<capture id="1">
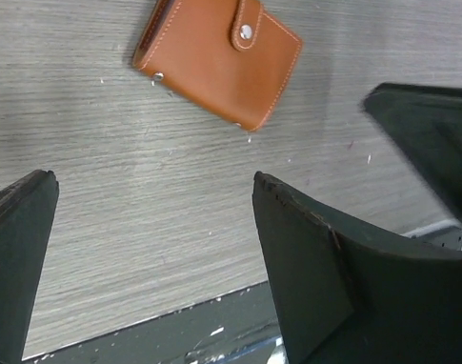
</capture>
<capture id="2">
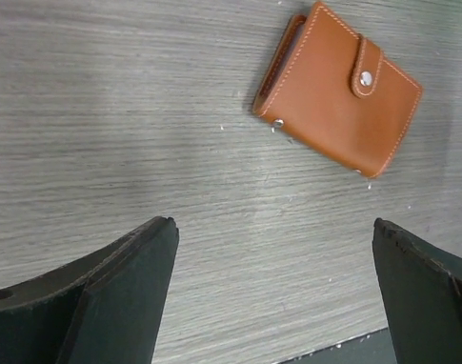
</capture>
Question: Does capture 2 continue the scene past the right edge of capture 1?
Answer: no

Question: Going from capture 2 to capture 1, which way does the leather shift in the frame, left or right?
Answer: left

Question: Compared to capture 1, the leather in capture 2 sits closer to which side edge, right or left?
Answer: right

